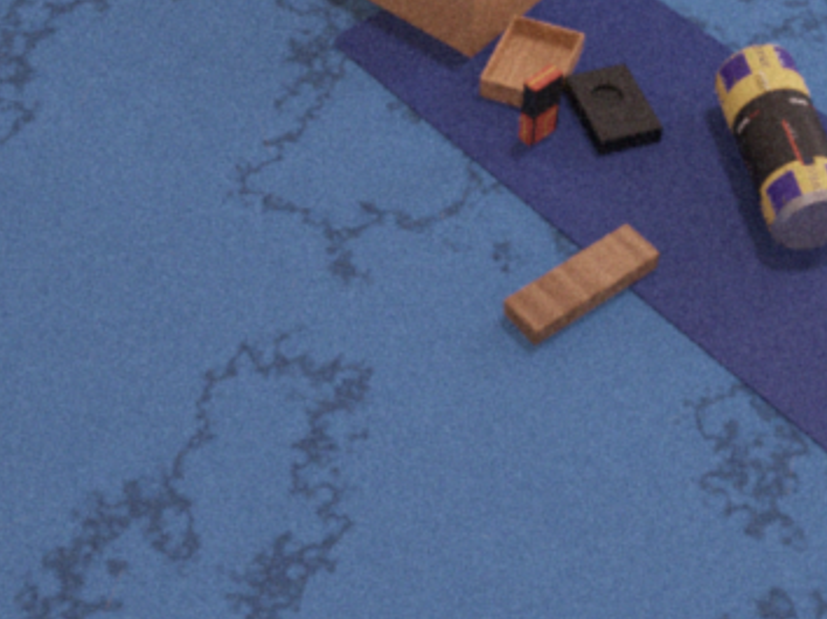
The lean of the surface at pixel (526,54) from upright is 90°.
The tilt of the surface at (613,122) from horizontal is 0°.
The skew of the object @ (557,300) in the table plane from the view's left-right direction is 37°.
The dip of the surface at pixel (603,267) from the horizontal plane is 0°.
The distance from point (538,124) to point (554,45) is 4 inches.
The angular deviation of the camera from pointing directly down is 37°.
